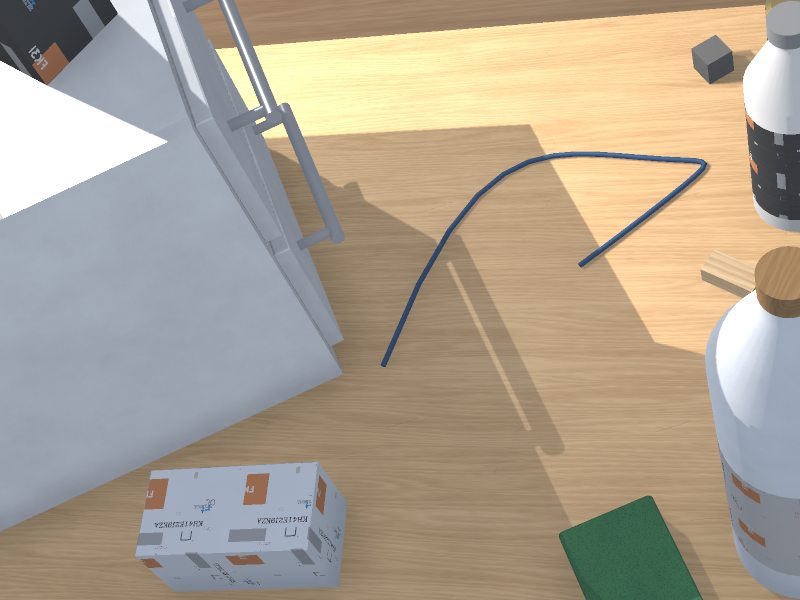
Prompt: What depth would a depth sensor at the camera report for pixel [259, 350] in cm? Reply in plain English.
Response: The distance from the camera to pixel [259, 350] is 97.7 centimeters.

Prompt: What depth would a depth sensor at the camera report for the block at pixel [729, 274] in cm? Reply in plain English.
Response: The distance from the camera to the block at pixel [729, 274] is 97.3 centimeters.

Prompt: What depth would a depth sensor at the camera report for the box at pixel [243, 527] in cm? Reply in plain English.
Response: The distance from the camera to the box at pixel [243, 527] is 90.3 centimeters.

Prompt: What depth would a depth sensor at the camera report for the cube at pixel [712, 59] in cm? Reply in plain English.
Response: The distance from the camera to the cube at pixel [712, 59] is 107.4 centimeters.

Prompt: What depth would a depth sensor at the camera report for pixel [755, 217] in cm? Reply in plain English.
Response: The distance from the camera to pixel [755, 217] is 101.0 centimeters.

